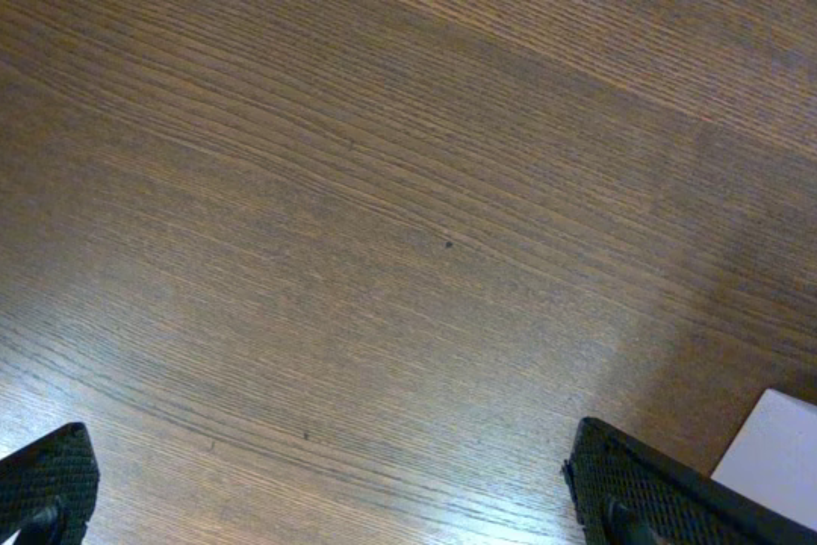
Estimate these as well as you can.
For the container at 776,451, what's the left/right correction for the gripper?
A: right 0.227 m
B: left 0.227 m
A: right 0.227 m
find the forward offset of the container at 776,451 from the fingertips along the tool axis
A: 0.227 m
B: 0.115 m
B: 0.115 m
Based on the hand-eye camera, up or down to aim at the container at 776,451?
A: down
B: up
A: down
